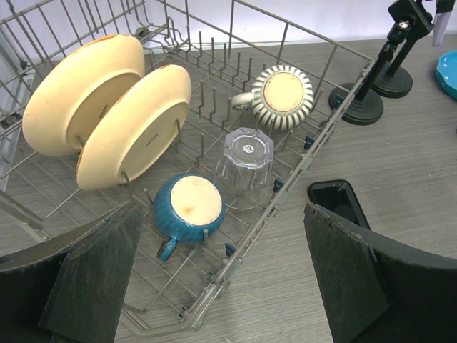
Seen from the wrist camera, if the arm fetches the black phone and brings it back to the gripper's starting point, is the trip out a move to the left?
Answer: no
A gripper starting at the camera moves straight at a fixed speed. Which of the black phone or the blue mug takes less time to reach?
Answer: the blue mug
Should a rope on the black phone be pulled rightwards to centre it in the frame?
Answer: no
If you ran a tape measure from the lens to each object, which of the blue mug or the black phone would give the larger reading?
Answer: the black phone
